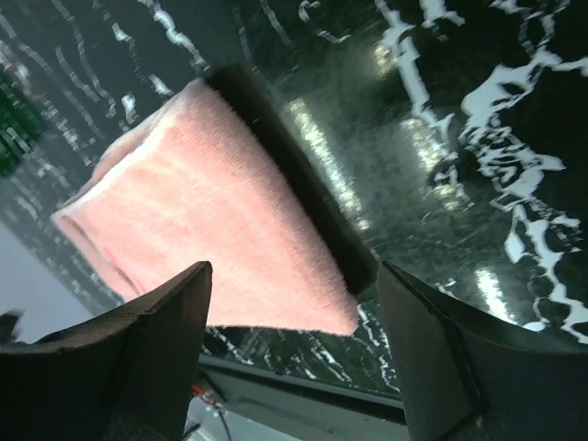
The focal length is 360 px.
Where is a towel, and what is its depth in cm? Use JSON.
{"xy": [186, 190], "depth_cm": 22.3}
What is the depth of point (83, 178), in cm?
35.5
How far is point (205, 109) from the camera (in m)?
0.179
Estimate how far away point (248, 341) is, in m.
0.383
